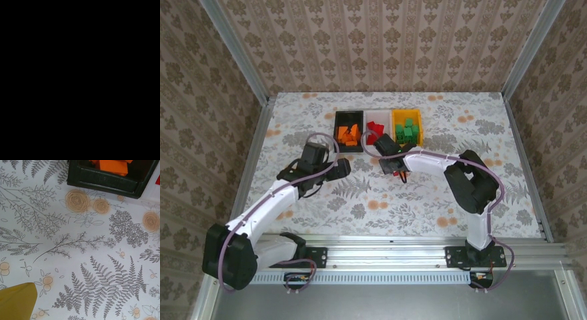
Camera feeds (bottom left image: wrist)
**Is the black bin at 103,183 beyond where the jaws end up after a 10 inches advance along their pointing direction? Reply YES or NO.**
NO

